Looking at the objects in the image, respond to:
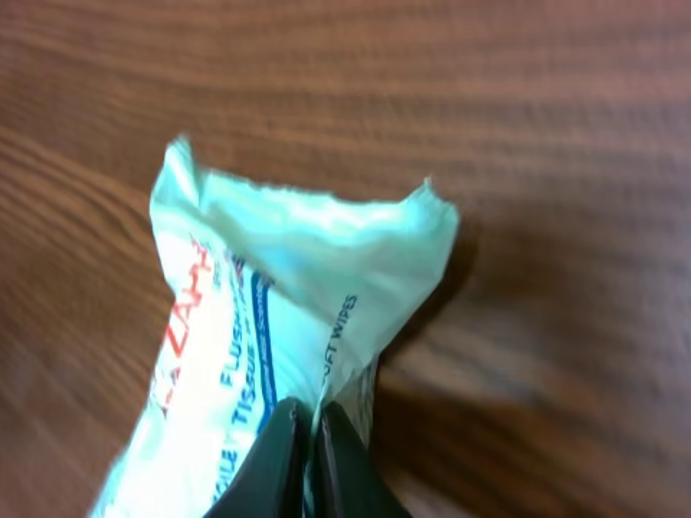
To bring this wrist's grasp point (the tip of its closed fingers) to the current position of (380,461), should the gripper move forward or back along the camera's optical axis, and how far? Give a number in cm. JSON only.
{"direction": "forward", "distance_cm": 2.0}

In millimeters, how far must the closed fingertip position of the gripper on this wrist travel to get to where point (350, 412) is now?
17

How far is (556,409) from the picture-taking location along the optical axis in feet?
0.332

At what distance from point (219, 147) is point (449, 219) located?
0.256ft

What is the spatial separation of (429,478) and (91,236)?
142mm

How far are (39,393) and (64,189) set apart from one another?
8.1cm

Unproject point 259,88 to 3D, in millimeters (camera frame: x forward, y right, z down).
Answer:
(144, -27, -53)

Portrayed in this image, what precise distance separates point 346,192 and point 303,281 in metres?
0.030

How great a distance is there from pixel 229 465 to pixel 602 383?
0.273ft

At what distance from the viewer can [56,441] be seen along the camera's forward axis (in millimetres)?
163

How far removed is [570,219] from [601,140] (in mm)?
18

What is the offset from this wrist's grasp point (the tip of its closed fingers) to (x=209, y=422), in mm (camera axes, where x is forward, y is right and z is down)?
(18, -26, 6)

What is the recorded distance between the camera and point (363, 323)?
0.355 feet

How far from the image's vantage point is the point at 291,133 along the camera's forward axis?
5.38 inches

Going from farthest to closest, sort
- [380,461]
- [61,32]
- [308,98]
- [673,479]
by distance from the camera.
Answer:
[61,32], [308,98], [380,461], [673,479]

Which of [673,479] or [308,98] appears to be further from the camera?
[308,98]

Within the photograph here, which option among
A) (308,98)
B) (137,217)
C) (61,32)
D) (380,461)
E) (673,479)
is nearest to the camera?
(673,479)

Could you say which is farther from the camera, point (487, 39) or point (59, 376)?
point (59, 376)

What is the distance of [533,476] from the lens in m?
0.101

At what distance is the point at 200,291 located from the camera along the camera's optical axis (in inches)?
4.75

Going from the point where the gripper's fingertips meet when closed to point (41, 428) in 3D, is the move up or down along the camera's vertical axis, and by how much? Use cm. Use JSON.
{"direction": "down", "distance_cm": 3.0}

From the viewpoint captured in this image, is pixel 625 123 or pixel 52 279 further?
pixel 52 279

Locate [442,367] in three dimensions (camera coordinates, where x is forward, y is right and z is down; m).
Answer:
(0.112, 0.022, 0.025)

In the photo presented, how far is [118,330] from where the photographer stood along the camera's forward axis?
156 mm

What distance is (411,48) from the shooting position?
12.5 centimetres

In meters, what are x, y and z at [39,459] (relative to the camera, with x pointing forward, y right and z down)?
(0.166, -0.115, 0.076)

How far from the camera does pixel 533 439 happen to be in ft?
0.335
